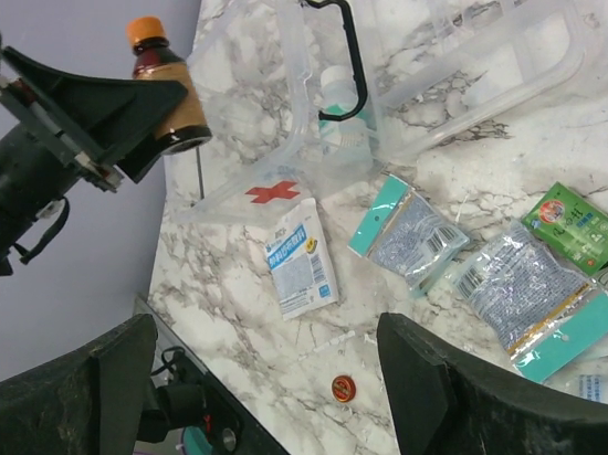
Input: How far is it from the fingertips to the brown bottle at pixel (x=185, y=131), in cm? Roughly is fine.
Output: 23 cm.
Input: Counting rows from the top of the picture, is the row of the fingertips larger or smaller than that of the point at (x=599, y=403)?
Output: Smaller.
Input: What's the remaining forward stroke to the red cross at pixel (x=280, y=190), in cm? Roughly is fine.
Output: 25 cm.
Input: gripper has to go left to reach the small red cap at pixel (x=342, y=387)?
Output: No.
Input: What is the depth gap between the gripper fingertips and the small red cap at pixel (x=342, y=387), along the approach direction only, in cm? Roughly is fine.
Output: 10 cm.
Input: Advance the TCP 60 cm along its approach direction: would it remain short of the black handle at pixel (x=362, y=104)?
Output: No.
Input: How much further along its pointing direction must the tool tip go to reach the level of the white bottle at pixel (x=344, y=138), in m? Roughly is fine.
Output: 0.23 m.
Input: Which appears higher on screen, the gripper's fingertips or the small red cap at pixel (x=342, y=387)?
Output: The gripper's fingertips.
